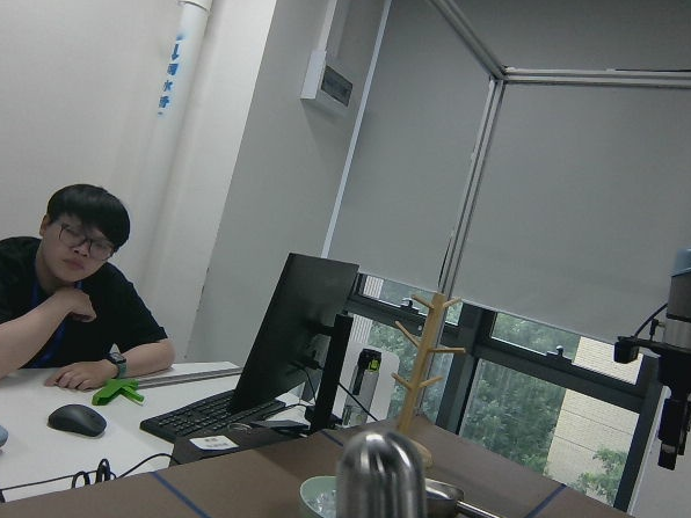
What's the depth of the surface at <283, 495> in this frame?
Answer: 0.81 m
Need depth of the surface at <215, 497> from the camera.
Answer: 0.75 m
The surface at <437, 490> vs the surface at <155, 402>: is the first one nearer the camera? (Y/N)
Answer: Y
